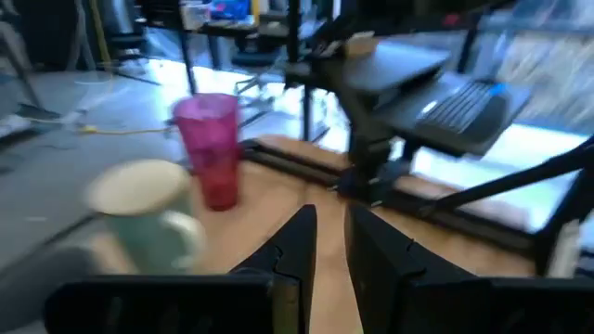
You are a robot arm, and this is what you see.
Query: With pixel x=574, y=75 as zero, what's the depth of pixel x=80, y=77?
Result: The depth of pixel x=80, y=77 exceeds that of pixel x=574, y=75 by 1.80m.
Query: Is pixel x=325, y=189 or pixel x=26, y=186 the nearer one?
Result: Depth-wise, of pixel x=325, y=189 and pixel x=26, y=186, the nearer is pixel x=325, y=189.
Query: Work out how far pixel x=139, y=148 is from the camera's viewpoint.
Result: Pixel x=139, y=148 has a depth from the camera of 2.77m.
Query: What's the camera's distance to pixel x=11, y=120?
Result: Relative to the camera, pixel x=11, y=120 sits at a depth of 3.17m.
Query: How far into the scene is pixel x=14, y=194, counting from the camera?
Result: Pixel x=14, y=194 lies at roughly 2.23m from the camera.
